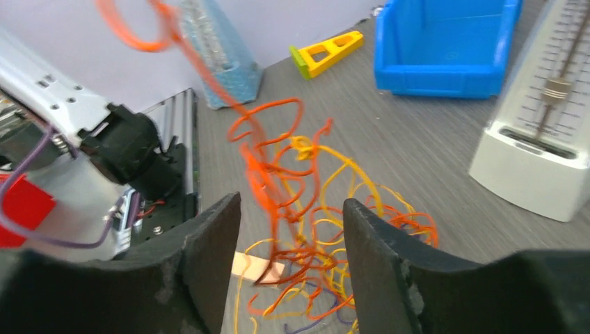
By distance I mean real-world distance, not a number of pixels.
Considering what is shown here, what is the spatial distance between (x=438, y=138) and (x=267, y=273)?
26.1cm

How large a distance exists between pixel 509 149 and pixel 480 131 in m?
0.103

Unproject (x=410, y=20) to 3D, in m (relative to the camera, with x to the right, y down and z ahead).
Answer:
(0.178, -0.230, 0.465)

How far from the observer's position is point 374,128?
420 millimetres

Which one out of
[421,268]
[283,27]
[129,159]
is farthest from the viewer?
[283,27]

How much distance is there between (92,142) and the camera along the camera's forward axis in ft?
1.152

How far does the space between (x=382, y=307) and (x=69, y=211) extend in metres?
0.639

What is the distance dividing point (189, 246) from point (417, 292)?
0.059 m

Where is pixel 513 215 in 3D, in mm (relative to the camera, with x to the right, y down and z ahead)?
(206, 45, 284)

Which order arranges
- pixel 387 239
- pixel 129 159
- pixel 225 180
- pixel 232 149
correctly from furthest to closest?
1. pixel 232 149
2. pixel 225 180
3. pixel 129 159
4. pixel 387 239

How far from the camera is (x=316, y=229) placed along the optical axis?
347mm

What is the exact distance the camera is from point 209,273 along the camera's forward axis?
0.097 m

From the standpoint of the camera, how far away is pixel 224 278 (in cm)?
11.6

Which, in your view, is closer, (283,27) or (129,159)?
(129,159)

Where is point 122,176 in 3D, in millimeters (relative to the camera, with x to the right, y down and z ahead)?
(-227, 11, 389)

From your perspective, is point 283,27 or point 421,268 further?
point 283,27

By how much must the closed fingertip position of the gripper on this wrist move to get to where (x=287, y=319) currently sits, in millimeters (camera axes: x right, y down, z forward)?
(-6, 131, 143)

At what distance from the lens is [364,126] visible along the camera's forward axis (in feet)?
1.409

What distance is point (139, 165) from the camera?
399 millimetres

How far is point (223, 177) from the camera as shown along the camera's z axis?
1.516ft

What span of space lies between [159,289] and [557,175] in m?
0.300

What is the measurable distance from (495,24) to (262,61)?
0.453 m

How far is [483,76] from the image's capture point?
1.122 ft

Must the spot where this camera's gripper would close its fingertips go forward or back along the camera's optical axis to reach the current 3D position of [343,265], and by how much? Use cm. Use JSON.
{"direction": "forward", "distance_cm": 15.9}

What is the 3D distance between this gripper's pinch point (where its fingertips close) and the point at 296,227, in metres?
0.213

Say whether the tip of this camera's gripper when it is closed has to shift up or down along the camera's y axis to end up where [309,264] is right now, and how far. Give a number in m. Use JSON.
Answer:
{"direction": "down", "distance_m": 0.086}

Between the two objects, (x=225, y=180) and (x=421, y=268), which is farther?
(x=225, y=180)
